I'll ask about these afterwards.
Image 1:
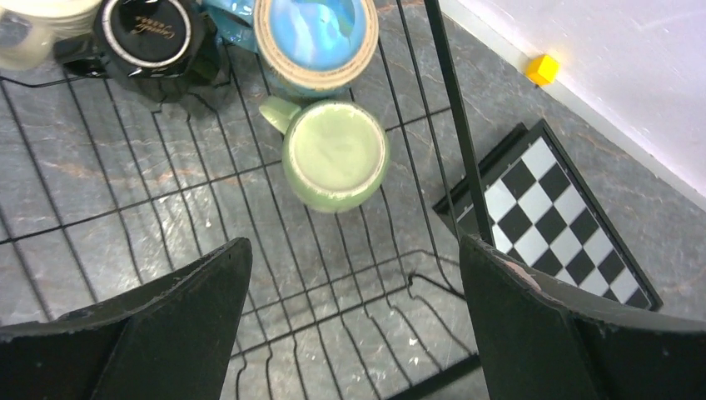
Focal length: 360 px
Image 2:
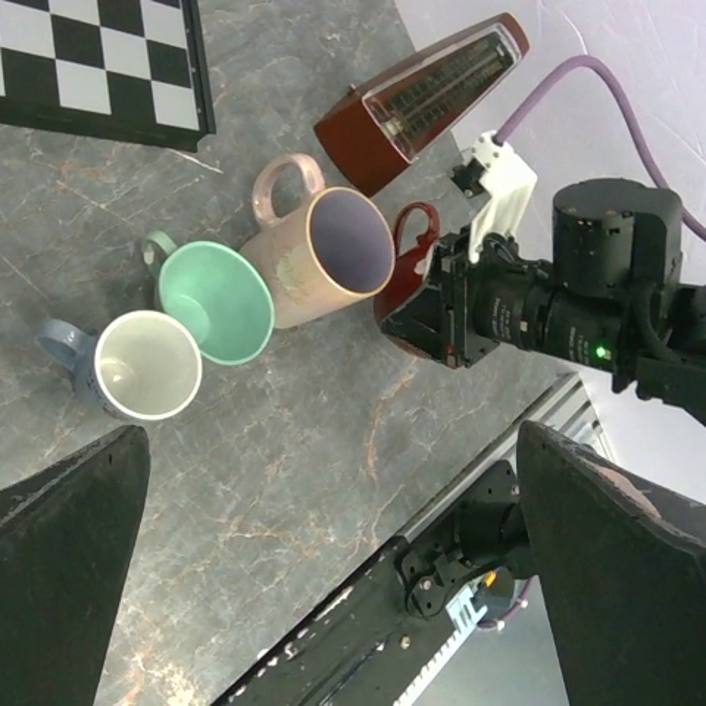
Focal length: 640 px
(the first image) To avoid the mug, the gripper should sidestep right.
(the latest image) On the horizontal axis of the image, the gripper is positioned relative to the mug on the right.
